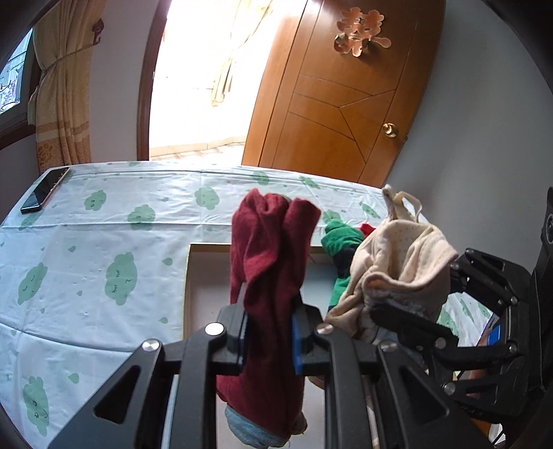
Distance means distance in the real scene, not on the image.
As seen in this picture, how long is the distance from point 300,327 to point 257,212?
0.210ft

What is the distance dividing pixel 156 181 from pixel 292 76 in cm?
110.0

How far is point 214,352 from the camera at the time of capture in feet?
0.239

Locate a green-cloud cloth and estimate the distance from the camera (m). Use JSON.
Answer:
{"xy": [104, 242], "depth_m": 0.231}

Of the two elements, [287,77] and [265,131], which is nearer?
[287,77]

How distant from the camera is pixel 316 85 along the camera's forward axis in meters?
0.933

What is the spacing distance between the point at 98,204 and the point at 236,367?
14.58 inches

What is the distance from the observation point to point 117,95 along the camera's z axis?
57.7 cm

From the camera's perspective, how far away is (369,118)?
830mm

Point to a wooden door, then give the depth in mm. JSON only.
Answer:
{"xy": [346, 104], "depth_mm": 877}

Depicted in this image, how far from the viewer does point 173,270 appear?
0.780 feet

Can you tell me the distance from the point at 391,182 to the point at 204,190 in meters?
0.922

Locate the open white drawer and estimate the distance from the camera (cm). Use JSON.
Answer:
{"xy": [207, 276], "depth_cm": 24.0}

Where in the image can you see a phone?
[45,190]

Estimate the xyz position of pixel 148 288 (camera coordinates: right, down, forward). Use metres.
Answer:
(-0.140, 0.064, 0.209)

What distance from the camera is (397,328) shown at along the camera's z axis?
10.7cm

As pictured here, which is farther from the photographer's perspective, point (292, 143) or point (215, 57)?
point (215, 57)

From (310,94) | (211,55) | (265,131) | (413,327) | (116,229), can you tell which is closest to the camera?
(413,327)

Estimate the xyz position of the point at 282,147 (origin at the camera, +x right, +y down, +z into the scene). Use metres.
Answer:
(0.075, -0.540, 1.274)

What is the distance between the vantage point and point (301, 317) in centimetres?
9.1

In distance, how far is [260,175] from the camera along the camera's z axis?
0.489 metres
